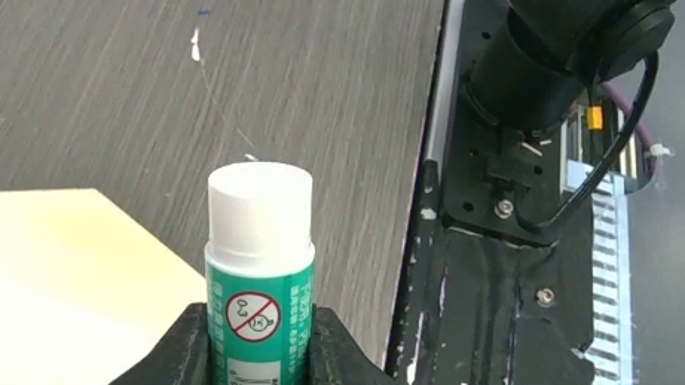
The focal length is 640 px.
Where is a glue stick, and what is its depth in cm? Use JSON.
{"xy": [260, 251], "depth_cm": 10.6}
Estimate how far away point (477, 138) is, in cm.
39.0
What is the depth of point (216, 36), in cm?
40.9
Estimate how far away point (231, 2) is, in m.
0.42
